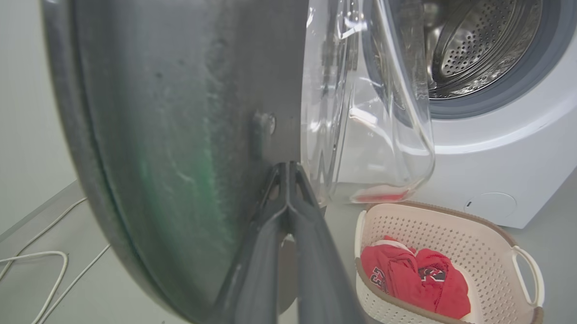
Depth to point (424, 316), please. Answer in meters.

0.369 meters

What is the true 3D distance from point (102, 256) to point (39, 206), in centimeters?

45.0 centimeters

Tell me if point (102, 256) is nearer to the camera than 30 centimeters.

no

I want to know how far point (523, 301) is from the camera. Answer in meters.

0.380 meters

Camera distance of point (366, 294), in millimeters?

415 millimeters

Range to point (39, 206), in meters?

0.851 meters

